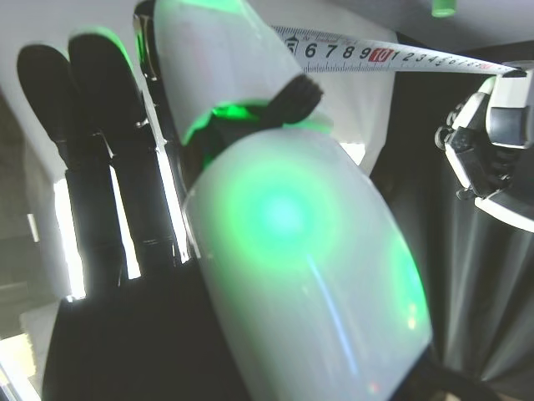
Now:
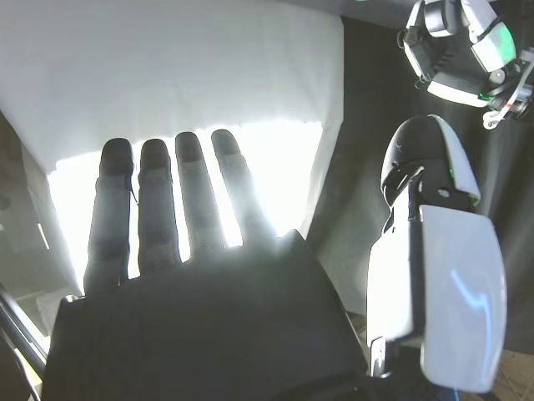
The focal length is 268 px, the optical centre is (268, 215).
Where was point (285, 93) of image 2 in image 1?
[334, 109]
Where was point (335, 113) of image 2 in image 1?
[378, 136]
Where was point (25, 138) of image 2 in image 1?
[32, 135]
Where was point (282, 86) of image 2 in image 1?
[332, 102]
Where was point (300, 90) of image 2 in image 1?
[349, 108]
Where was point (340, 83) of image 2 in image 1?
[388, 105]
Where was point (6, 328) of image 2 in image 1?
out of view
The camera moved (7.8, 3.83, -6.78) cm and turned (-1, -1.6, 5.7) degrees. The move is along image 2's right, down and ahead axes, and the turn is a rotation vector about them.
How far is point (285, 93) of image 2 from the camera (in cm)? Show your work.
In image 1: (334, 109)
Lens distortion: small
Without the rotation = (334, 109) rotated by (1, 1.6, -5.7) degrees = (331, 96)
Parallax in x = 331 - 285 = 46 px
Pixels from centre = 331 - 268 = 63 px
Depth = (focal length * move right - pixels from centre * move ahead) / parallax = (268 * 7.8 - 63 * (-6.78)) / 46 = (2090.4 - (-427.14)) / 46 = 2517.54 / 46 = 54.7 cm
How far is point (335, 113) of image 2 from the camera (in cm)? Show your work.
In image 1: (378, 136)
Lens distortion: small
Without the rotation = (378, 136) rotated by (1, 1.6, -5.7) degrees = (379, 119)
Parallax in x = 379 - 335 = 44 px
Pixels from centre = 379 - 268 = 111 px
Depth = (focal length * move right - pixels from centre * move ahead) / parallax = (268 * 7.8 - 111 * (-6.78)) / 44 = (2090.4 - (-752.58)) / 44 = 2842.98 / 44 = 64.6 cm
